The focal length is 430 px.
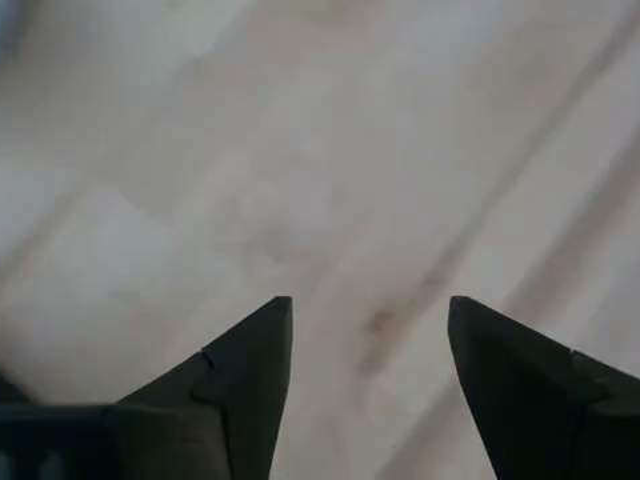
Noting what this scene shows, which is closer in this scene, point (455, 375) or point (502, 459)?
point (502, 459)

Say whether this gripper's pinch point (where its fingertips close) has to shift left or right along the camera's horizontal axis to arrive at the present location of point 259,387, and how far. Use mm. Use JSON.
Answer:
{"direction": "left", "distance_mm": 25}

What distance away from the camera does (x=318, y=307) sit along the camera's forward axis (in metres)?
0.246

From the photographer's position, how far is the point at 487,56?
257 mm

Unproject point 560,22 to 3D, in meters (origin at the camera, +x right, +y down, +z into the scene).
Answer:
(0.147, -0.134, 0.258)

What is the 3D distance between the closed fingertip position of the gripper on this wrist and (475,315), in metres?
0.027

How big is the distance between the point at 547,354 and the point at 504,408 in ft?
0.045

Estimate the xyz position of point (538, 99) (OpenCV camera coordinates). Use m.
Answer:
(0.131, -0.085, 0.254)

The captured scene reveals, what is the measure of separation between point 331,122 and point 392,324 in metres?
0.123

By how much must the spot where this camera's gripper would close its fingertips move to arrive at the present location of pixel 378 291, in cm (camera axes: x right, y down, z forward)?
(1.9, 0.9, 13.7)

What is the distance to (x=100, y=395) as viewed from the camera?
24.2cm

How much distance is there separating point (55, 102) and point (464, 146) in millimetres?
243

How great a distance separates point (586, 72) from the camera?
0.836 feet

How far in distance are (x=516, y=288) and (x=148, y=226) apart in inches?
8.47

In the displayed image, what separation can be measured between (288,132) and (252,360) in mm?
202

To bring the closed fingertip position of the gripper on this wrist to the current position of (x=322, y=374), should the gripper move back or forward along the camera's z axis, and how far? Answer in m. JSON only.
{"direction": "forward", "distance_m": 0.132}

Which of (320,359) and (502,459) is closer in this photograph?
(502,459)

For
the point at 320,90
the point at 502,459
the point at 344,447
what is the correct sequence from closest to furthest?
the point at 502,459
the point at 344,447
the point at 320,90

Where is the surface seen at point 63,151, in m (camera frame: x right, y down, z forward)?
(-0.149, -0.052, 0.256)

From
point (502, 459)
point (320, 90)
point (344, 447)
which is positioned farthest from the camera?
point (320, 90)

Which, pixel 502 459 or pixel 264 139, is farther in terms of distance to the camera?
pixel 264 139

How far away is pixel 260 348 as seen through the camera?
7.6cm

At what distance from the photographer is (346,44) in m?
0.259

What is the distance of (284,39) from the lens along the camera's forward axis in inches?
10.25

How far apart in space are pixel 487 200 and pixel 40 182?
0.260 m

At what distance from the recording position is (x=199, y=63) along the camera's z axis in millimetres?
260

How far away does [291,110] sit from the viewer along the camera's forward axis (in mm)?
257
